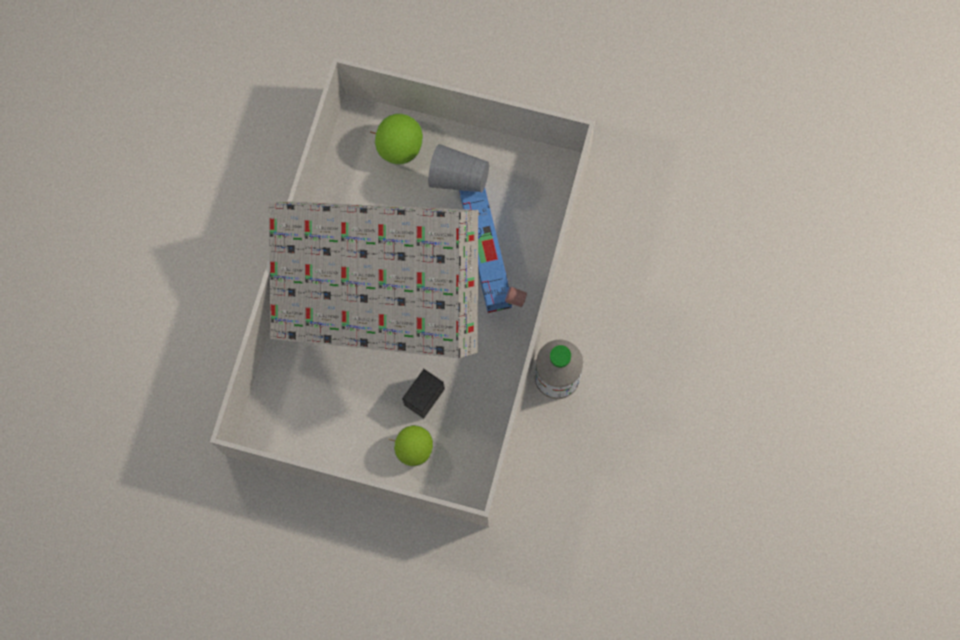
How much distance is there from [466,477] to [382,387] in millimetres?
183

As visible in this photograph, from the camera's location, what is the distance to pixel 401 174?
2.246 metres

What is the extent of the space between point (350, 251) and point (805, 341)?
694 mm

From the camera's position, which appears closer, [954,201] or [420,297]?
[420,297]

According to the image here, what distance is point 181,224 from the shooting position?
87.95 inches

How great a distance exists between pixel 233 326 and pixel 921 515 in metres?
1.047

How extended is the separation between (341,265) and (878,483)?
836mm

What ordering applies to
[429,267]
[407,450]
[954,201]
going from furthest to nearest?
[954,201]
[407,450]
[429,267]

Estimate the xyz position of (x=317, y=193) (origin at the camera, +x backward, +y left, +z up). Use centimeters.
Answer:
(-224.0, 25.0, 19.4)

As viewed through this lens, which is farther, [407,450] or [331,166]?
[331,166]

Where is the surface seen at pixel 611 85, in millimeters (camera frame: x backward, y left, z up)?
(-2281, -206, 367)

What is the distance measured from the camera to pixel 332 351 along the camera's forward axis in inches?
85.66

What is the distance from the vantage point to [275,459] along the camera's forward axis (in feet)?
6.618

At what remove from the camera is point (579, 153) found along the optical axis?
2250mm

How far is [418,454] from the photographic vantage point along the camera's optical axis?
2.081m

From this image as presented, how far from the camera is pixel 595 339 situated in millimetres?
2177

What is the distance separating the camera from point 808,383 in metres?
2.155
